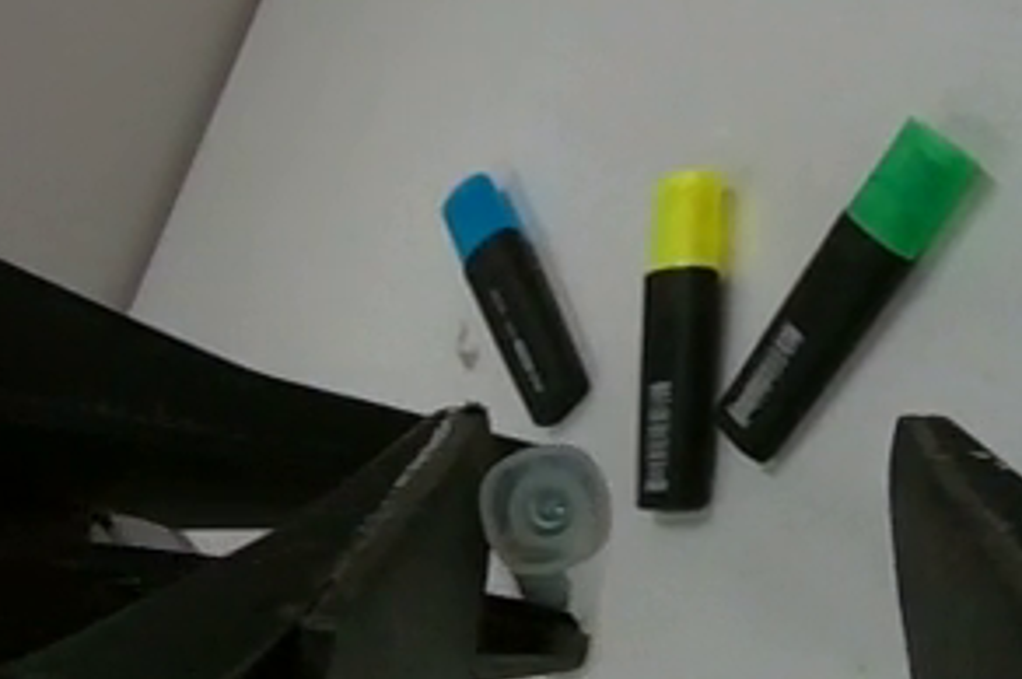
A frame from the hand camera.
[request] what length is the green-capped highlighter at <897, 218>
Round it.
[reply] 10 cm
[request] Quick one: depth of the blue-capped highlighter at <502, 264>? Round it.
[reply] 49 cm
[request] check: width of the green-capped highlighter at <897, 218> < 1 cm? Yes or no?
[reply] no
